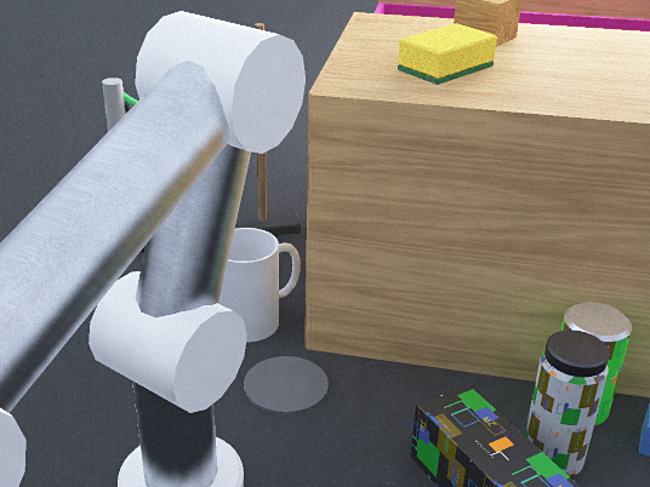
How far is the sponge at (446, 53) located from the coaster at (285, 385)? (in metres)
0.398m
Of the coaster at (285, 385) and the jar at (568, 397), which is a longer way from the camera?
the coaster
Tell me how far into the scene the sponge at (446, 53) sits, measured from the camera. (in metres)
0.872m
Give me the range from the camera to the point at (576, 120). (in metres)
0.818m
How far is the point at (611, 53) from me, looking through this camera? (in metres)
0.977m
